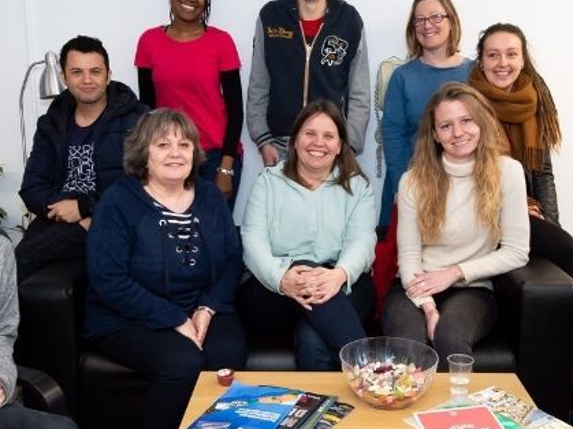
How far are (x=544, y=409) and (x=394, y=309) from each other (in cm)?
58

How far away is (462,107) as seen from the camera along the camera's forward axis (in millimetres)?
2537

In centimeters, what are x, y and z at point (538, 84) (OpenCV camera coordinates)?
(98, -51, 302)

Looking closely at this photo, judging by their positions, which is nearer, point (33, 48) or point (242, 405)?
point (242, 405)

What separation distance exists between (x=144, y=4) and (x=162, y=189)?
144cm

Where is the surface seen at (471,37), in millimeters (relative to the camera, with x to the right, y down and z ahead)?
(847, -811, 3551)

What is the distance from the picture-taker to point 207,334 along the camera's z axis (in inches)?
95.5

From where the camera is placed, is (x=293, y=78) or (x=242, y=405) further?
(x=293, y=78)

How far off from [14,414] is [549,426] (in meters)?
1.26

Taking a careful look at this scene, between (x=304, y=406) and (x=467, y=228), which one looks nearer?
(x=304, y=406)

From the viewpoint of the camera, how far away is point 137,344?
2.33 metres

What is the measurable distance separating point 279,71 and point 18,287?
1444 millimetres

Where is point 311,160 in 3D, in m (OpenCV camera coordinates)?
(0.08, -0.19, 2.65)

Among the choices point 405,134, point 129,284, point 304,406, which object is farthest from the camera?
point 405,134

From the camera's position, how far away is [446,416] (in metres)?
1.78

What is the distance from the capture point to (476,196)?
8.52 feet

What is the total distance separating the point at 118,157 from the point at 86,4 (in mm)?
1052

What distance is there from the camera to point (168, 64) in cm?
325

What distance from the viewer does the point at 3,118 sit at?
371 centimetres

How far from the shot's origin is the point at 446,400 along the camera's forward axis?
190cm

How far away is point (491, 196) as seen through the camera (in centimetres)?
257

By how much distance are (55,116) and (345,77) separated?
1.19m

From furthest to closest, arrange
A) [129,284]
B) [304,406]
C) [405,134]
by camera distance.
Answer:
[405,134], [129,284], [304,406]
